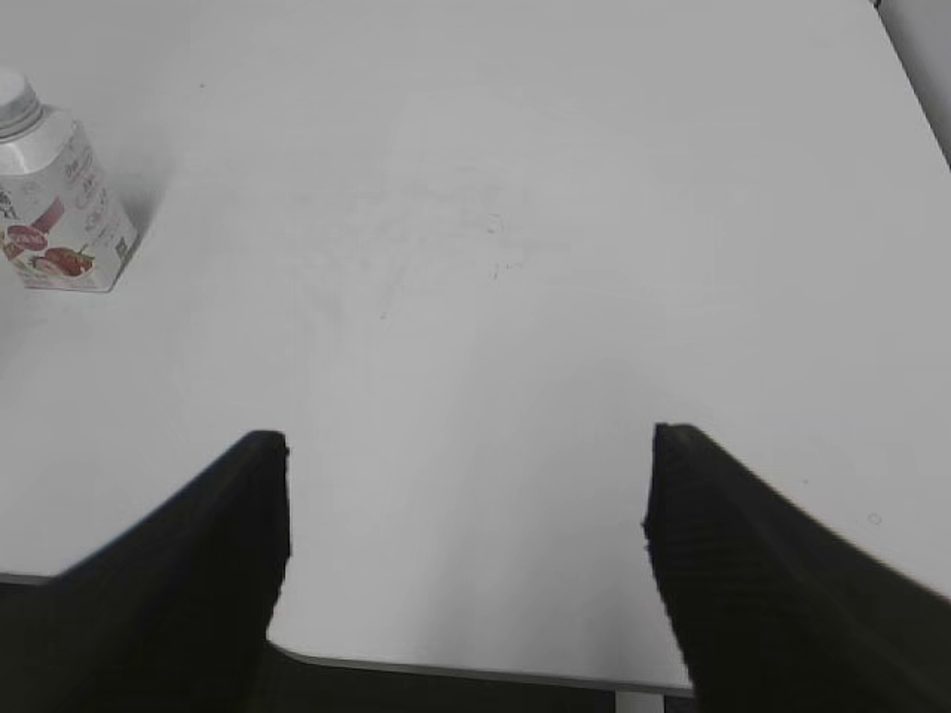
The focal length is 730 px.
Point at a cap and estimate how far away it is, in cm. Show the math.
Pixel: (21, 110)
Edge pixels: (21, 73), (21, 131)
Span in the image = 131 − 73 = 58 px
Actual span ≈ 2.9 cm
Depth = focal length × actual span / span in the image = 730 × 2.9 / 58 = 36.5 cm
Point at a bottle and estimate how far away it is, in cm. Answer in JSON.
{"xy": [67, 233], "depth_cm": 40.8}
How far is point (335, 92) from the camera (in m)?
0.565
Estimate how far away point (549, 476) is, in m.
0.372
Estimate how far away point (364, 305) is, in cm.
44.0
